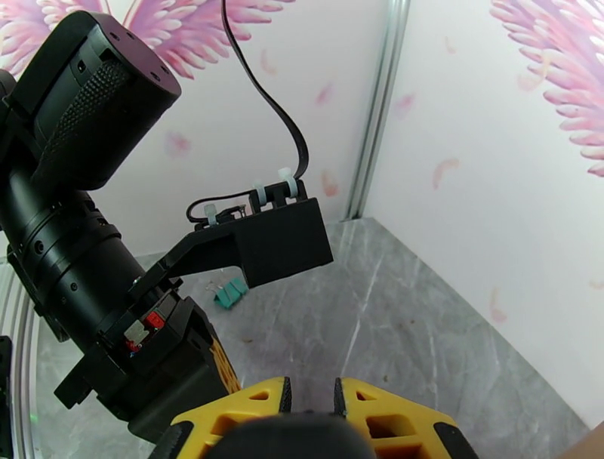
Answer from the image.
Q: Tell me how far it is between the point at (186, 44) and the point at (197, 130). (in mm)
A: 155
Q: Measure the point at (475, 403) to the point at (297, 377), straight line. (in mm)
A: 248
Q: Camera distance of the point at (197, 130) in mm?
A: 500
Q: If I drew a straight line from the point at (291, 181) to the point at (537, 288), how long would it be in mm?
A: 453
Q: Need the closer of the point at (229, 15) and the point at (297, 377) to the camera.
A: point at (297, 377)
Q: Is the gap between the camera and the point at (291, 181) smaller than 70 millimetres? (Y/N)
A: N
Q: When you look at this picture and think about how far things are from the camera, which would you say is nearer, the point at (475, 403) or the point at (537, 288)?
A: point at (475, 403)
